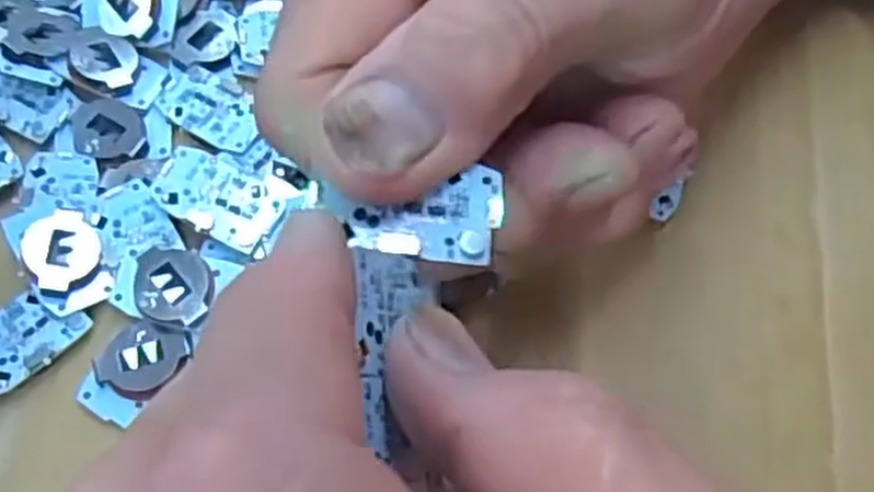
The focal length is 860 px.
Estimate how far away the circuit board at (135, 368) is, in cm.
19.1
